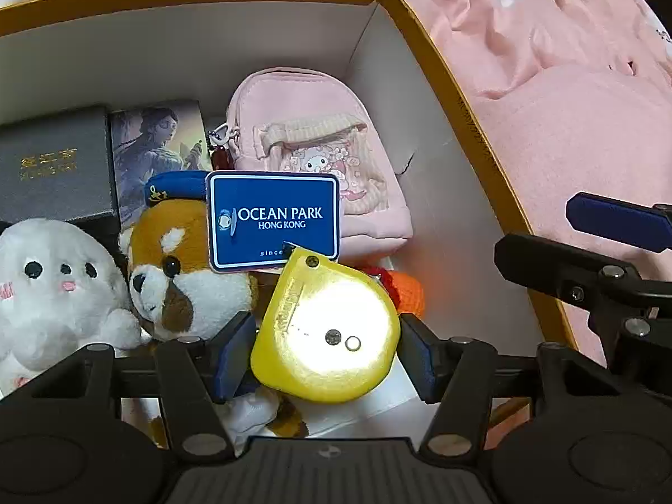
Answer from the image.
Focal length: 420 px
Query: the blue tag, width
I need it in m. No need to be exact. Format: JSON
Result: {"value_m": 0.04}
Query: Please compare the box and the yellow tape measure and say which is nearer to the camera. Format: JSON
Result: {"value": "yellow tape measure"}
Query: distance from camera to the blue tag? I need it in m. No need to be exact. Format: JSON
Result: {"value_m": 0.17}
Query: Distance, the box at [443, 73] to the blue tag at [273, 220]? I need it in m. No need to be exact. Format: JSON
Result: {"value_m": 0.11}
